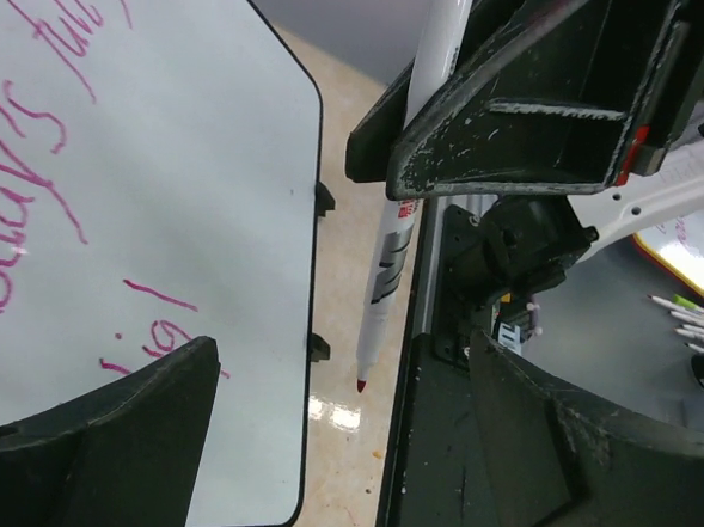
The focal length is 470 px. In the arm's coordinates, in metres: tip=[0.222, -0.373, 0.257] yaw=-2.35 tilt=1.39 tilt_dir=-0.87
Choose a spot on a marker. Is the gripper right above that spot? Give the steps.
Marker: pixel (441, 35)
Spot straight below the gripper: (228, 440)
Offset right in the picture ≈ -0.003 m
Offset up in the picture ≈ 0.059 m
Picture right, in the arm's axes = (cos(yaw), sin(yaw)) = (cos(-2.35), sin(-2.35)) = (-0.703, -0.711)
Picture up, in the arm's axes = (-sin(yaw), cos(yaw)) = (0.711, -0.703)
Move = offset right × picture right + offset up × picture up = -0.003 × (-0.703, -0.711) + 0.059 × (0.711, -0.703) = (0.044, -0.039) m
Target = tip + move = (0.222, -0.373) + (0.044, -0.039) = (0.266, -0.412) m
Distance to move = √(0.044² + (-0.039)²) = 0.059 m
Lined up (within 0.02 m)? 0.059 ≥ 0.02, so no
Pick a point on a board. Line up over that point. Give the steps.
Board: pixel (135, 138)
Spot straight below the gripper: (228, 440)
Offset right in the picture ≈ -0.087 m
Offset up in the picture ≈ 0.150 m
Picture right, in the arm's axes = (cos(yaw), sin(yaw)) = (cos(-2.35), sin(-2.35)) = (-0.703, -0.711)
Picture up, in the arm's axes = (-sin(yaw), cos(yaw)) = (0.711, -0.703)
Move = offset right × picture right + offset up × picture up = -0.087 × (-0.703, -0.711) + 0.150 × (0.711, -0.703) = (0.168, -0.044) m
Target = tip + move = (0.222, -0.373) + (0.168, -0.044) = (0.390, -0.417) m
Distance to move = √(0.168² + (-0.044)²) = 0.174 m
Lined up before moving (within 0.02 m)? 0.174 ≥ 0.02, so no
